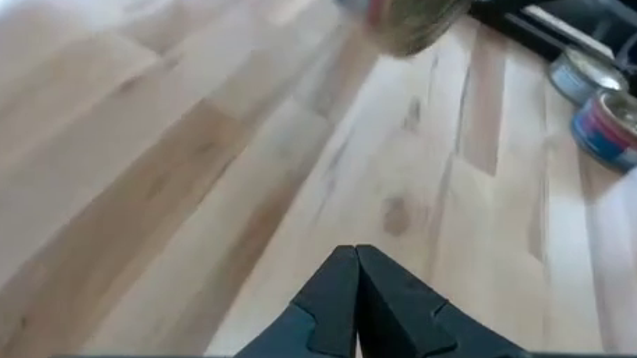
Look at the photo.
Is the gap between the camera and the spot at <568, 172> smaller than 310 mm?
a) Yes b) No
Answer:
b
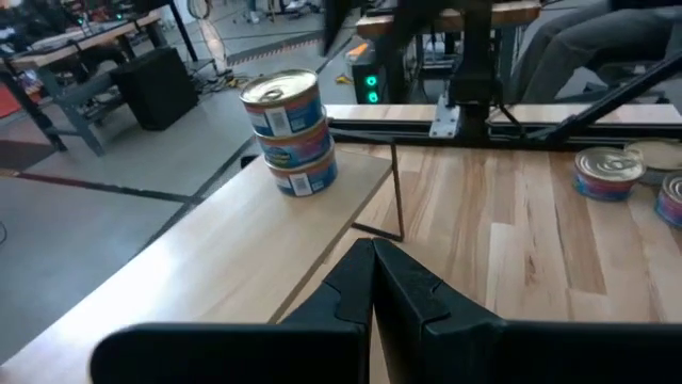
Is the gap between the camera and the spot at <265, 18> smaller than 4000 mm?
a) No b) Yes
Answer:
a
